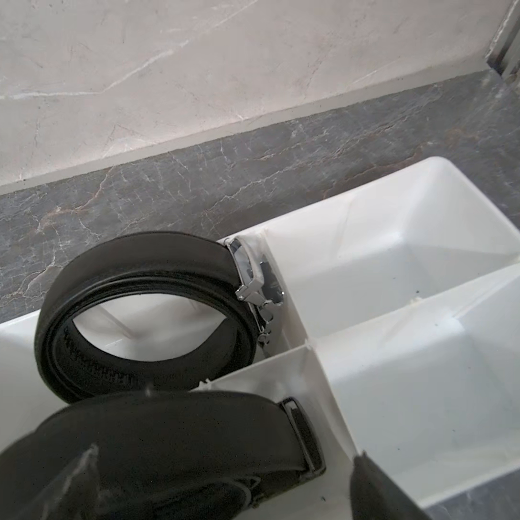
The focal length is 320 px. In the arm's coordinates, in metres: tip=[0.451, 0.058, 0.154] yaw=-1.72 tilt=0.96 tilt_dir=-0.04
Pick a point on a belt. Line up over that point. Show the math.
Belt: pixel (164, 261)
Spot straight below the gripper: (265, 472)
Error right in the image ≈ -0.041 m
Error up in the image ≈ 0.089 m
Image right, in the arm's axes = (cos(yaw), sin(yaw)) = (cos(-1.72), sin(-1.72)) = (-0.149, -0.989)
Image up, in the arm's axes = (-sin(yaw), cos(yaw)) = (0.989, -0.149)
Move = error right × image right + error up × image up = -0.041 × (-0.149, -0.989) + 0.089 × (0.989, -0.149) = (0.094, 0.027) m
New position = tip + move = (0.451, 0.058) + (0.094, 0.027) = (0.545, 0.085) m
Distance to move = √(0.094² + 0.027²) = 0.098 m
Lined up to begin with (within 0.02 m)? 0.098 ≥ 0.02, so no
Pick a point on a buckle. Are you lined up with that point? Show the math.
Buckle: pixel (259, 291)
Spot straight below the gripper: (265, 472)
Error right in the image ≈ 0.006 m
Error up in the image ≈ 0.084 m
Image right, in the arm's axes = (cos(yaw), sin(yaw)) = (cos(-1.72), sin(-1.72)) = (-0.149, -0.989)
Image up, in the arm's axes = (-sin(yaw), cos(yaw)) = (0.989, -0.149)
Move = error right × image right + error up × image up = 0.006 × (-0.149, -0.989) + 0.084 × (0.989, -0.149) = (0.082, -0.018) m
New position = tip + move = (0.451, 0.058) + (0.082, -0.018) = (0.533, 0.040) m
Distance to move = √(0.082² + (-0.018)²) = 0.084 m
Lined up (within 0.02 m)? 0.084 ≥ 0.02, so no
